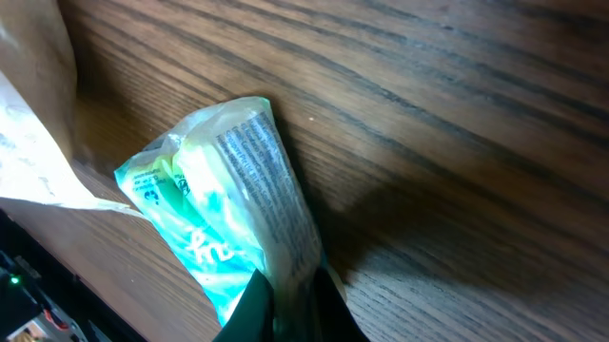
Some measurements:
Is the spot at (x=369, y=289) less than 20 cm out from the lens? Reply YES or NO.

YES

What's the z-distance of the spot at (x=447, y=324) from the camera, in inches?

3.4

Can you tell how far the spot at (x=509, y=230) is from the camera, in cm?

6.6

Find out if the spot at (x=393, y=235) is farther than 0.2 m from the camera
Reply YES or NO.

NO

